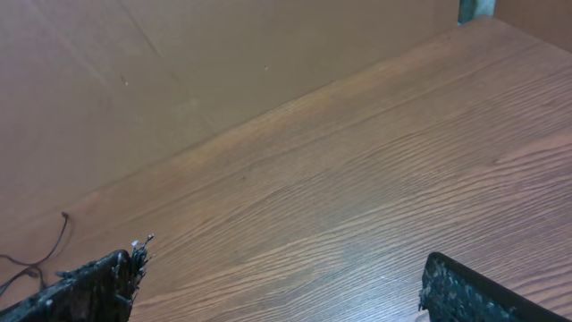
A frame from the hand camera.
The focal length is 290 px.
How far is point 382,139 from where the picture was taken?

0.564 m.

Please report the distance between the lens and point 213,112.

0.726 m.

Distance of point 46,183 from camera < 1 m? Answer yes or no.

Yes.

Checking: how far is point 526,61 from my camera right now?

0.556 m.

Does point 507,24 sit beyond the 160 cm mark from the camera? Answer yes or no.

No.

